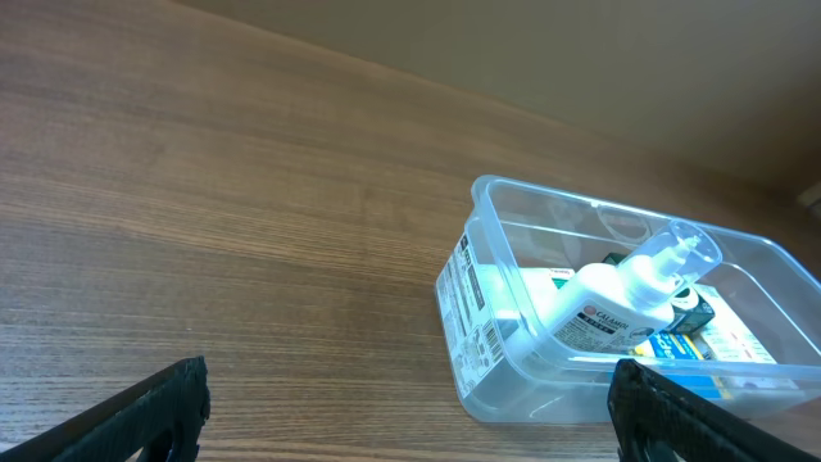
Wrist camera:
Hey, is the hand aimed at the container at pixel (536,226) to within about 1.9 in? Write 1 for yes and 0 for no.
0
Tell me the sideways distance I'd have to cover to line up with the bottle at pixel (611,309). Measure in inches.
right: 4
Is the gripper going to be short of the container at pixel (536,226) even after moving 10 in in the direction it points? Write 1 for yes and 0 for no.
0
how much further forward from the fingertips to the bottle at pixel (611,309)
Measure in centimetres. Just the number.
11
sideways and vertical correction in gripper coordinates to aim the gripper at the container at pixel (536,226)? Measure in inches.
right: 4; down: 2
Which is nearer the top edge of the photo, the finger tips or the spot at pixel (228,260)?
the spot at pixel (228,260)
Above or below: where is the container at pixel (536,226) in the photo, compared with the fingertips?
above
